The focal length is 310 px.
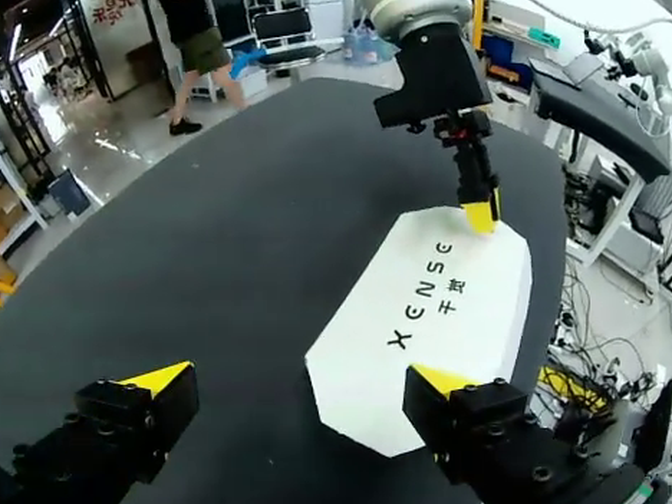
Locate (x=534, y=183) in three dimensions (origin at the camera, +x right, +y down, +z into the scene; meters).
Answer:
(0.349, -0.120, 0.436)

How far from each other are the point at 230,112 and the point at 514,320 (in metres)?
2.775

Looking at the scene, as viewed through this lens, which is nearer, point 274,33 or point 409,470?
point 409,470

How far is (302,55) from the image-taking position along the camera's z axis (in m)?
1.347

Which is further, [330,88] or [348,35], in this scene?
[348,35]

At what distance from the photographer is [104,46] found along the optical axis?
2.309 m

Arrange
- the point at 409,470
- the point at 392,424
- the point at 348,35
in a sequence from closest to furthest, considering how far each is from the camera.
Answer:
the point at 392,424 → the point at 409,470 → the point at 348,35

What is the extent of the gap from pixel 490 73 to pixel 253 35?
9.958 ft

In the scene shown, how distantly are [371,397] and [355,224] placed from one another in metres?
0.223

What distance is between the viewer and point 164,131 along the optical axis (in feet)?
7.566

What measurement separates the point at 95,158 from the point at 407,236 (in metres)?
3.153

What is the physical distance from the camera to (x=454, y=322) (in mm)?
220

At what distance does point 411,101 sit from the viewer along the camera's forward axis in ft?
0.784

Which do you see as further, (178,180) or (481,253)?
(178,180)

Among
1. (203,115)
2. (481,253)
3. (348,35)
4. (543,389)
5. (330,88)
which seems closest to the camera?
(481,253)

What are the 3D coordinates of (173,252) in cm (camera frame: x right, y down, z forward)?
(-20.8, -0.1, 35.0)

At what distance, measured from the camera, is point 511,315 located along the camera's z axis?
8.20 inches

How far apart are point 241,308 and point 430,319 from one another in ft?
0.608

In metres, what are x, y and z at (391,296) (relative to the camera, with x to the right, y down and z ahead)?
(0.047, 0.037, 0.252)

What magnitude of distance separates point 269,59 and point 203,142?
1146mm

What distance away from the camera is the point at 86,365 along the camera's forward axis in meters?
0.243

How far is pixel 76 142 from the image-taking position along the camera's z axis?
2.522 metres

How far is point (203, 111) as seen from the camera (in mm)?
2511
